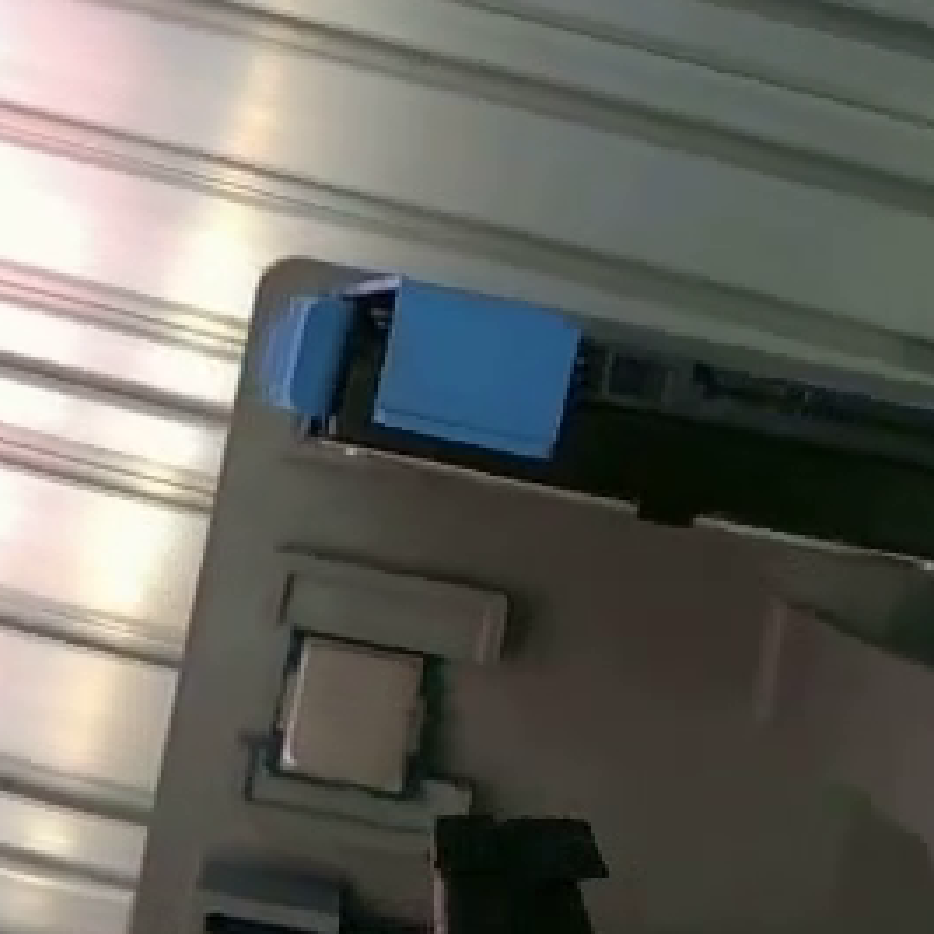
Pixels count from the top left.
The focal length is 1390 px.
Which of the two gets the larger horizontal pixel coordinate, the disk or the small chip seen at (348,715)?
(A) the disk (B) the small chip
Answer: A
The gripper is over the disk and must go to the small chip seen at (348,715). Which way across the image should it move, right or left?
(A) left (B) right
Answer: A
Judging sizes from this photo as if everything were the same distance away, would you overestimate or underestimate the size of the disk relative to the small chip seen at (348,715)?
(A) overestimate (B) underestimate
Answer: A
